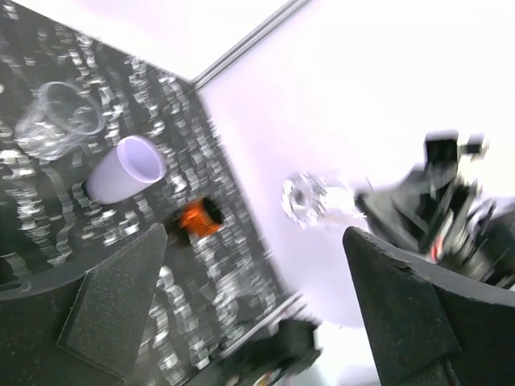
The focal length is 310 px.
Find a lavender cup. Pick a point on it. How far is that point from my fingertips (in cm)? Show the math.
Where the fingertips would meet: at (254, 236), depth: about 14.9 cm
Lavender cup: at (105, 186), depth: about 46.8 cm
Forward = object depth - fingertip depth = 46.8 - 14.9 = 31.9 cm
Right of the fingertips: about -22.9 cm
Down from the fingertips: about -3.3 cm
Total distance = sqrt(forward^2 + right^2 + down^2) = sqrt(31.9^2 + (-22.9)^2 + (-3.3)^2) = 39.4 cm
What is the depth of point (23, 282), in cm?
7.8
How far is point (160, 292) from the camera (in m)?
0.519
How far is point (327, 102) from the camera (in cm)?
84.4
